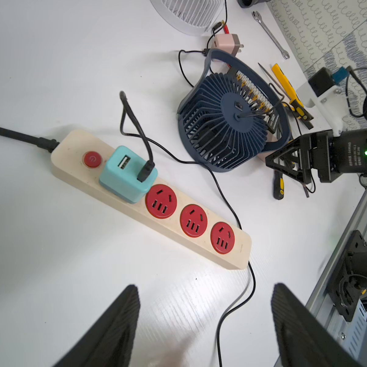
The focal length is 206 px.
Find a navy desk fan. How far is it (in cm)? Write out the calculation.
Pixel: (221, 127)
Endpoints: (188, 93), (282, 147)
Size in pixels = √((282 − 188)² + (147 − 93)²) = 108 px
Actual size ≈ 14.8 cm
Distance = focal length × actual size / size in pixels = 206 × 14.8 / 108 = 28.2 cm
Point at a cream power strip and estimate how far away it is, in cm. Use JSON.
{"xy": [237, 254], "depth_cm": 26.5}
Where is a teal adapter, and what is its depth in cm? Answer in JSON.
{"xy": [125, 173], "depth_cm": 17.3}
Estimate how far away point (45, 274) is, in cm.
18.4
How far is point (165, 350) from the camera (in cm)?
21.5
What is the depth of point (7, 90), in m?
0.212
